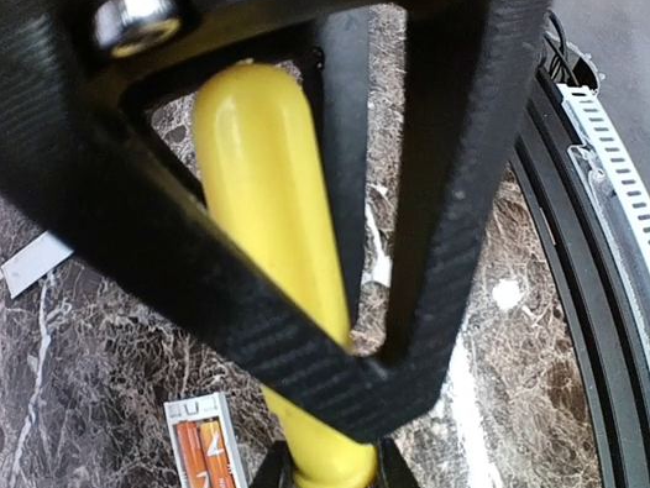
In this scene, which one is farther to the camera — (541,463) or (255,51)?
(541,463)

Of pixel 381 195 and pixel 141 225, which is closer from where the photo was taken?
pixel 141 225

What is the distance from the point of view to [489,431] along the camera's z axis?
8.23 inches

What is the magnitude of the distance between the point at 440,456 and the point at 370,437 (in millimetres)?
175

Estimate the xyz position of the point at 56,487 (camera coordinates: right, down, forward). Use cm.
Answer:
(-15.6, 14.3, 18.5)

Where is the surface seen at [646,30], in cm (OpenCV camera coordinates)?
(42.7, -27.8, 39.7)

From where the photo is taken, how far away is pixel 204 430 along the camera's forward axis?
0.617ft

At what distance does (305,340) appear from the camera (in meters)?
0.047

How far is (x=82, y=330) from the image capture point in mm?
228

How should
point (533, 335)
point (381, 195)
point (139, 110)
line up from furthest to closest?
point (381, 195) > point (533, 335) > point (139, 110)

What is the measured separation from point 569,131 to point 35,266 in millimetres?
418

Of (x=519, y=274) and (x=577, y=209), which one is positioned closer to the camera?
(x=519, y=274)

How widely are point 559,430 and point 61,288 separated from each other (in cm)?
32.0

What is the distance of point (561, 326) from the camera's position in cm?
23.5

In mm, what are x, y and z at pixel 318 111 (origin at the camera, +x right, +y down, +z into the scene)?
(-1, -26, 82)

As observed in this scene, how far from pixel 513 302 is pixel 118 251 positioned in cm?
25.1

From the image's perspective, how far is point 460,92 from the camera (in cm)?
4.1

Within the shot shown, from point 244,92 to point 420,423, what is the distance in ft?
0.685

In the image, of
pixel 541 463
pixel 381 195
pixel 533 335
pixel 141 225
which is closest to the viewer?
pixel 141 225

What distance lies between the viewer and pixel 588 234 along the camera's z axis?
10.45 inches

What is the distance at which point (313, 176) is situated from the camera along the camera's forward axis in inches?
2.16

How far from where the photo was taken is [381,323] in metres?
0.236

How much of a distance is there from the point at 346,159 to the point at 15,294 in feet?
0.862
